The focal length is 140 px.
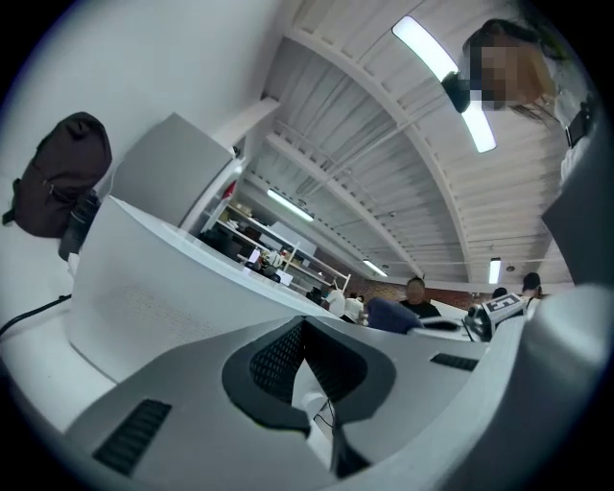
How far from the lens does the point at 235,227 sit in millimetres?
3142

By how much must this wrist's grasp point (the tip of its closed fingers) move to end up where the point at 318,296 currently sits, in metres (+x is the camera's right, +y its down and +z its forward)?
(0.267, 1.006, 2.617)

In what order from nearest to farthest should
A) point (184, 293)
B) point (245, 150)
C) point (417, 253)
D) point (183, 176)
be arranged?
point (184, 293) < point (183, 176) < point (245, 150) < point (417, 253)

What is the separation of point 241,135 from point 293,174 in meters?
1.644

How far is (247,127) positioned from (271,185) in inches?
91.60

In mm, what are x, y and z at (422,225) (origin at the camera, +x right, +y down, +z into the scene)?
(2266, -332, 2326)

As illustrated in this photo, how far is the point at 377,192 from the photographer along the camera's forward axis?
7.354 feet

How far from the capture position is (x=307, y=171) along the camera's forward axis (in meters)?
2.309

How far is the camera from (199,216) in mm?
621

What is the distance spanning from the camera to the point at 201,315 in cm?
13.6

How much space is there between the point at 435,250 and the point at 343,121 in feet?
10.870

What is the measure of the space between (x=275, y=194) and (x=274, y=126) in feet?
4.391

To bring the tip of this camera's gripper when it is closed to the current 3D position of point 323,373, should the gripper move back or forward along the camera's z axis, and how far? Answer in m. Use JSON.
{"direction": "back", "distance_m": 0.035}

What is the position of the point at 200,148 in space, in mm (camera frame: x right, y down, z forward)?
(-556, -509, 590)

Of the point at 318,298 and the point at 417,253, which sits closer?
the point at 318,298

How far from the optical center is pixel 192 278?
135 millimetres

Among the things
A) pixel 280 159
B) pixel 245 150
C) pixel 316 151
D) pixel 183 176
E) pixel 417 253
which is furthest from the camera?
pixel 417 253

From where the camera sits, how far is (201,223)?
839 mm

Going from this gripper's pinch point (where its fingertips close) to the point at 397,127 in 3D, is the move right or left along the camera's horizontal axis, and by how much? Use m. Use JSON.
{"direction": "right", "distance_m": 0.897}

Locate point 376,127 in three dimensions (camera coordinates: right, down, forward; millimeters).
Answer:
(841, -1367, 1324)

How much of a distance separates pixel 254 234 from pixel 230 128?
129.83 inches

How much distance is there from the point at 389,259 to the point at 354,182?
9.861ft

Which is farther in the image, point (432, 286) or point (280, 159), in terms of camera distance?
point (432, 286)

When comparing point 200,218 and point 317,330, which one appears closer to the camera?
point 317,330

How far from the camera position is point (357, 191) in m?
2.459

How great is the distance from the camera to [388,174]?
71.87 inches

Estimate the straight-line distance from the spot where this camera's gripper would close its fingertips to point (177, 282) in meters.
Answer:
0.151
